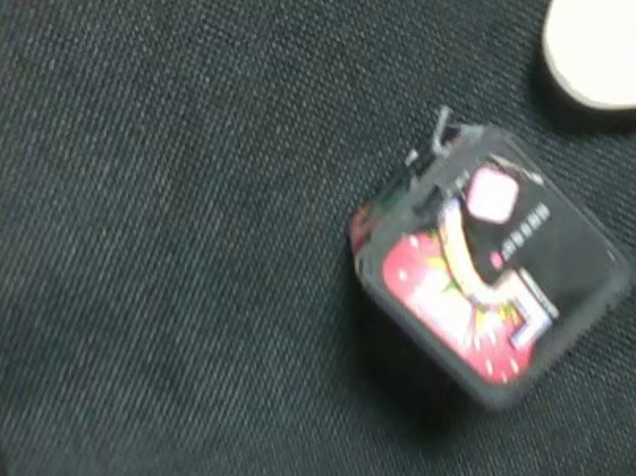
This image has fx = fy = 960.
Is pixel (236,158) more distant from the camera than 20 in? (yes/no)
No.
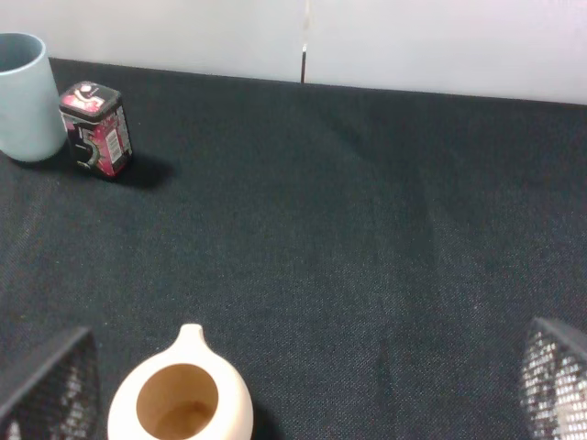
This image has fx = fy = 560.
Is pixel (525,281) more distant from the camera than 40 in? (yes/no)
No.
